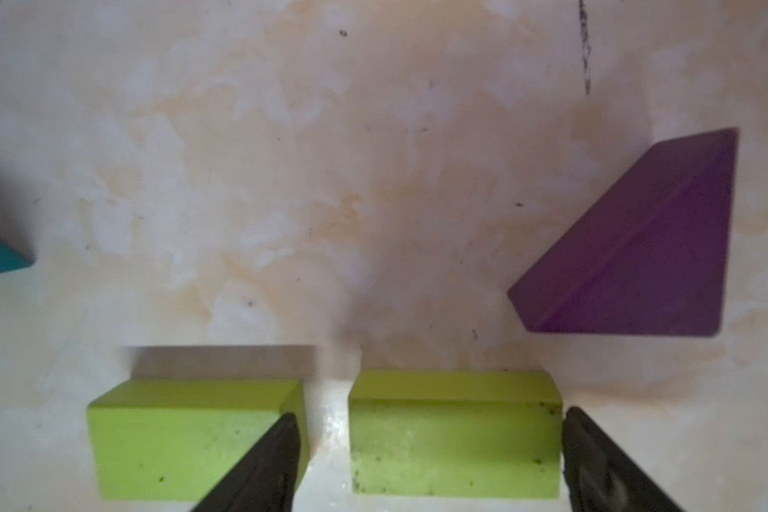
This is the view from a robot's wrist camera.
State whether the purple wedge at (x=642, y=258) appears left or right of the gripper.
=> right
To reach the lime block at (x=455, y=444), how far do I go left or right, up or down, forward or back (cm)?
=> right by 0.8 cm, down by 0.3 cm, forward by 0.0 cm
Where is the purple wedge at (x=642, y=258) vertically relative to where my hand is pointing, in the wrist camera image (cm)?
=> up by 5.2 cm
How far does the camera sit from the purple wedge at (x=642, y=258) (cm)?
=> about 7.4 cm
